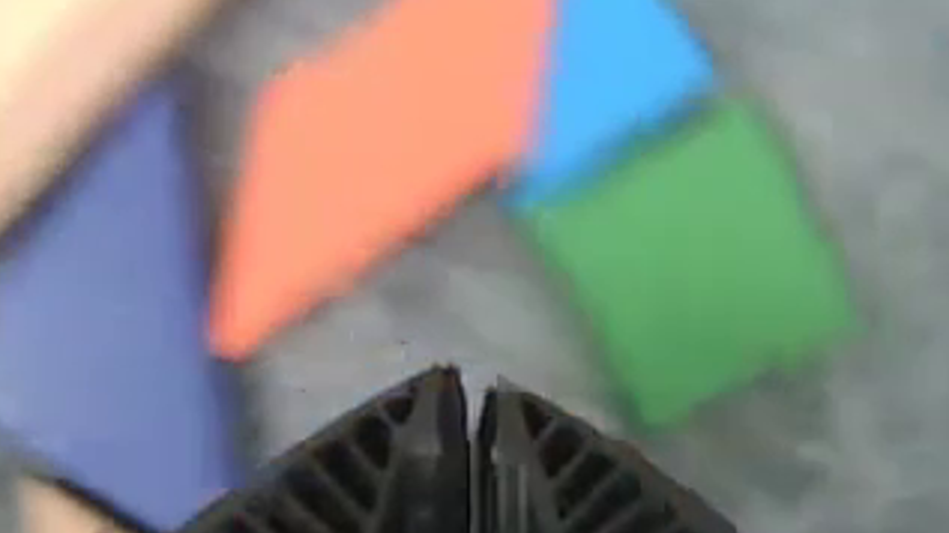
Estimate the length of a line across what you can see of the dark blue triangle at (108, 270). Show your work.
Actual size ≈ 3.4 cm
Edge pixels: (36, 206), (238, 388)
Size in the image = √((238 − 36)² + (388 − 206)²) = 272 px
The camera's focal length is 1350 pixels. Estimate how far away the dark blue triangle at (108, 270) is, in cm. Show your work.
Distance = focal length × actual size / size in the image = 1350 × 3.4 / 272 = 16.9 cm
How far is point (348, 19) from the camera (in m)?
0.187
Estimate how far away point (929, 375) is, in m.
0.201
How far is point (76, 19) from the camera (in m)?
0.177
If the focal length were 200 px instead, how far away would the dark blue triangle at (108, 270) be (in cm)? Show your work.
Distance = focal length × actual size / size in the image = 200 × 3.4 / 272 = 2.5 cm
